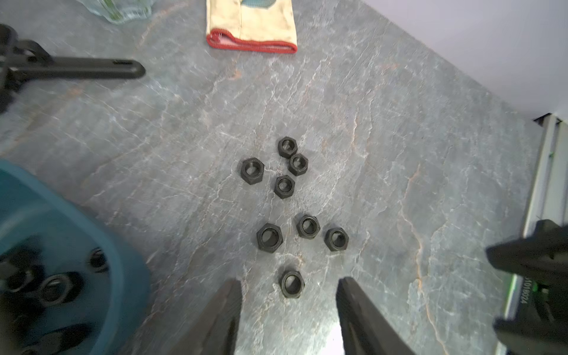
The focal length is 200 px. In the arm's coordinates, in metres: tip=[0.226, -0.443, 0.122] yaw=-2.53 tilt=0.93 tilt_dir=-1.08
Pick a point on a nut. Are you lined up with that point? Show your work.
Nut: at (269, 234)
Where the gripper would land, going straight down: (269, 282)
Error right in the image ≈ -0.002 m
Error up in the image ≈ 0.039 m
Image right, in the arm's axes = (cos(yaw), sin(yaw)) = (cos(-2.53), sin(-2.53)) = (-0.819, -0.574)
Image up, in the arm's axes = (-sin(yaw), cos(yaw)) = (0.574, -0.819)
Move = error right × image right + error up × image up = -0.002 × (-0.819, -0.574) + 0.039 × (0.574, -0.819) = (0.024, -0.031) m
New position = tip + move = (0.226, -0.443) + (0.024, -0.031) = (0.250, -0.474) m
Distance to move = √(0.024² + (-0.031)²) = 0.039 m
Lined up (within 0.02 m)? 0.039 ≥ 0.02, so no
